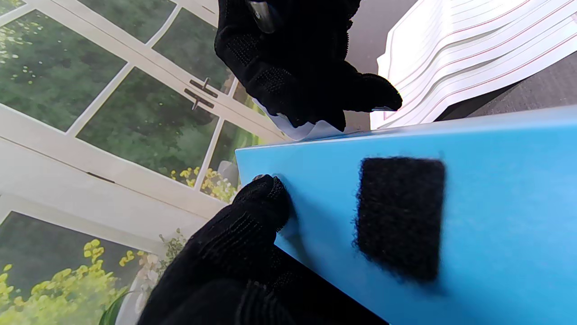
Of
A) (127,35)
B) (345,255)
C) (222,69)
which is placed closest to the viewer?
(345,255)

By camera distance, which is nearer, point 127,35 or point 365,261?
point 365,261

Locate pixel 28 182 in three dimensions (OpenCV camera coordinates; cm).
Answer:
(-34.3, 1.3, 32.8)

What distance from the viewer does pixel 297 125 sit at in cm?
16.6

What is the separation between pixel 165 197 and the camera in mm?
431

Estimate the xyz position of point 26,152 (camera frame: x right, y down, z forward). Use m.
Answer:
(-0.358, -0.028, 0.340)

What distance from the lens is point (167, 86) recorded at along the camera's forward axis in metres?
0.52

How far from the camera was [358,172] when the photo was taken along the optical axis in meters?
0.07

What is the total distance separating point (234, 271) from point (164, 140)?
1.529 ft

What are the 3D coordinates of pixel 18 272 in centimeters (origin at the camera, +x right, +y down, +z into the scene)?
(-31.9, 12.0, 29.1)

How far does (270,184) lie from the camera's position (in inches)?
4.32

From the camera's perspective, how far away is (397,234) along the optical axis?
6.6 centimetres

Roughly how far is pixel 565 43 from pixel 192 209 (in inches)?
19.35

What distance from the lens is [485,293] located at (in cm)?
5.0

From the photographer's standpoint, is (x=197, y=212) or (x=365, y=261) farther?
(x=197, y=212)

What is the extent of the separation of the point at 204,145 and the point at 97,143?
18.2 centimetres

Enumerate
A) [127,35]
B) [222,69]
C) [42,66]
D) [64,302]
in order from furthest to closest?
1. [222,69]
2. [127,35]
3. [42,66]
4. [64,302]

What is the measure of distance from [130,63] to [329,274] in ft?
1.90

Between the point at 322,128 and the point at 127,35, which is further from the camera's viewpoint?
the point at 127,35

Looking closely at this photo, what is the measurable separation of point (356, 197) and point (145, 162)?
0.45m

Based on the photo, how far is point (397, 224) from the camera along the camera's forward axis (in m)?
0.07

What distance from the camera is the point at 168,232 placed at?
414 millimetres

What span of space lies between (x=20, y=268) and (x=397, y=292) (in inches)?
16.70
